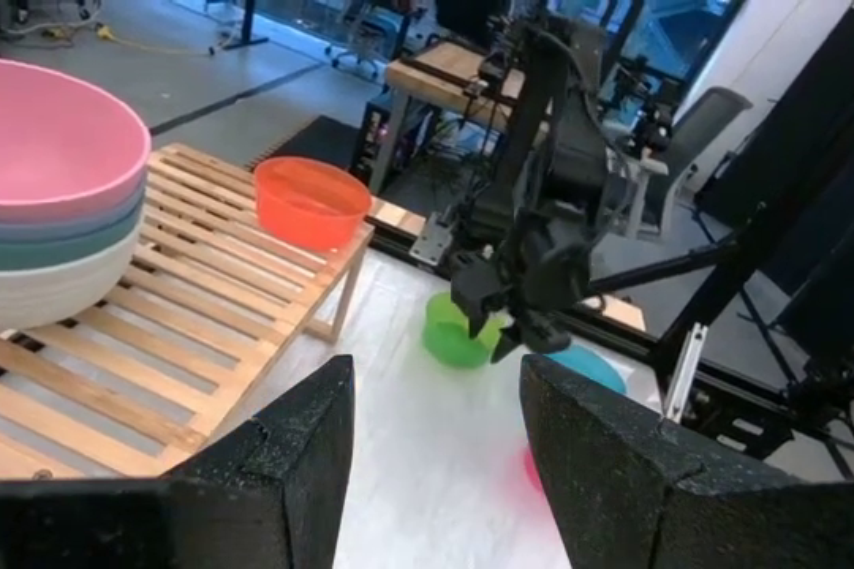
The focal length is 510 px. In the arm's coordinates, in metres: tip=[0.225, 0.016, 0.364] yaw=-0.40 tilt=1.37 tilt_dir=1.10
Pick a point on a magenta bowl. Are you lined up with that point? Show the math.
Magenta bowl: pixel (16, 147)
Going straight down, the gripper lands: below the image
Offset right in the image ≈ -0.231 m
Offset up in the image ≈ 0.240 m
Image right, in the arm's axes = (cos(yaw), sin(yaw)) = (cos(-0.40), sin(-0.40)) = (0.921, -0.389)
Image up, in the arm's axes = (-sin(yaw), cos(yaw)) = (0.389, 0.921)
Move = offset right * image right + offset up * image up = -0.231 * (0.921, -0.389) + 0.240 * (0.389, 0.921) = (-0.119, 0.311) m
Goal = tip + move = (0.225, 0.016) + (-0.119, 0.311) = (0.106, 0.327) m
Distance to move = sqrt((-0.119)^2 + 0.311^2) = 0.333 m
Lined up (within 0.02 m)? 0.333 >= 0.02, so no
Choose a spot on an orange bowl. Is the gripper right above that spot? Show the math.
Orange bowl: pixel (315, 220)
Going straight down, the gripper lands: below the image
Offset right in the image ≈ -0.039 m
Offset up in the image ≈ 0.367 m
Image right, in the arm's axes = (cos(yaw), sin(yaw)) = (cos(-0.40), sin(-0.40)) = (0.921, -0.389)
Image up, in the arm's axes = (-sin(yaw), cos(yaw)) = (0.389, 0.921)
Move = offset right * image right + offset up * image up = -0.039 * (0.921, -0.389) + 0.367 * (0.389, 0.921) = (0.107, 0.353) m
Goal = tip + move = (0.225, 0.016) + (0.107, 0.353) = (0.332, 0.369) m
Distance to move = sqrt(0.107^2 + 0.353^2) = 0.369 m
Lined up (within 0.02 m)? 0.369 >= 0.02, so no
